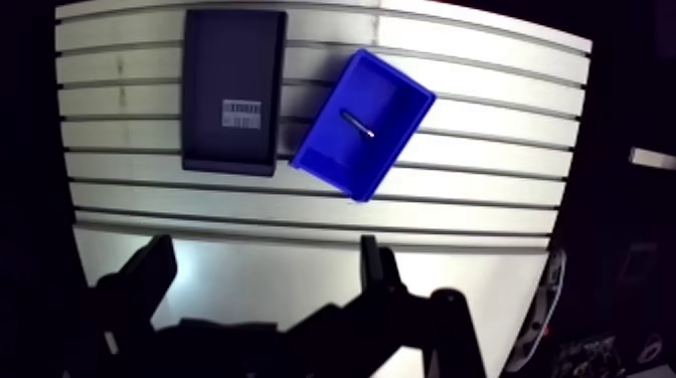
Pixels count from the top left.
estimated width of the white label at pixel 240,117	35 millimetres
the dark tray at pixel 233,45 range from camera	445 millimetres
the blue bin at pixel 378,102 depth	484 millimetres
